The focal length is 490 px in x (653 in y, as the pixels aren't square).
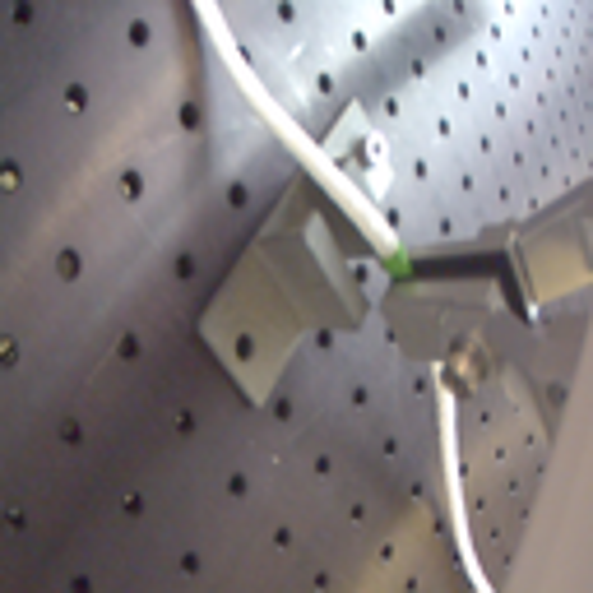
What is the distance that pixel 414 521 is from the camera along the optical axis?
7.98 inches

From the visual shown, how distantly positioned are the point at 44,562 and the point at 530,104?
0.290 meters

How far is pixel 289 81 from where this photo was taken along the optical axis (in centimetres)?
16.1

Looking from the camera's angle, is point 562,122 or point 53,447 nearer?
point 53,447

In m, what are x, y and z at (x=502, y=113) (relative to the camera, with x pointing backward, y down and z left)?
(-0.242, -0.076, -0.109)

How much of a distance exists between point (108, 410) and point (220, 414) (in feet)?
0.116

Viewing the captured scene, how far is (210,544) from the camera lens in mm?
147

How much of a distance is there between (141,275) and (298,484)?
3.04 inches

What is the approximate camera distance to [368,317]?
0.184 m

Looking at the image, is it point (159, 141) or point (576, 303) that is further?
point (576, 303)

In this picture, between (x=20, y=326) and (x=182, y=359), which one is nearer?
(x=20, y=326)

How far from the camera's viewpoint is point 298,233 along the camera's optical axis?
0.132 m

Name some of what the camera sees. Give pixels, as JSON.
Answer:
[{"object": "cable", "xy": [289, 127]}]

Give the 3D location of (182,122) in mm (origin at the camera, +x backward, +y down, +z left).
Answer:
(-157, -45, 40)

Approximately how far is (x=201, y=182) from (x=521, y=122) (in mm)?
196

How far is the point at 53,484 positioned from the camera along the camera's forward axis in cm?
11.8

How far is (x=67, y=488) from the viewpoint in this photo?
0.121 m

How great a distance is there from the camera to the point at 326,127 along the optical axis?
17.1cm
